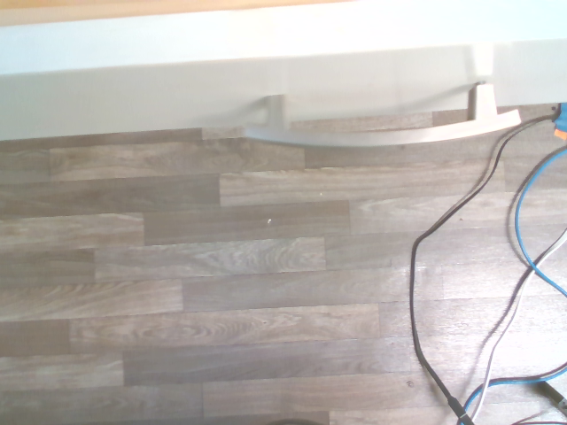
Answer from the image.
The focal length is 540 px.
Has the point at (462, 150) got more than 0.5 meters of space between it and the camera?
Yes.
